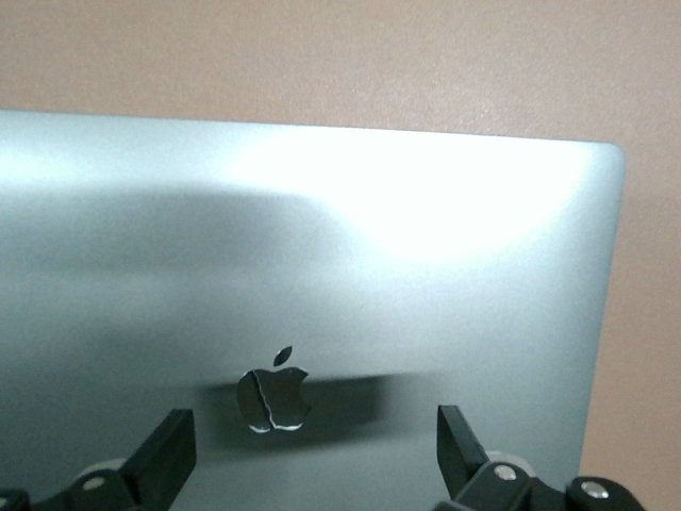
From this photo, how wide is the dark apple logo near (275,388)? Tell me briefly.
About 2.7cm.
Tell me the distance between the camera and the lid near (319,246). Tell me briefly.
I'd estimate 16.6cm.
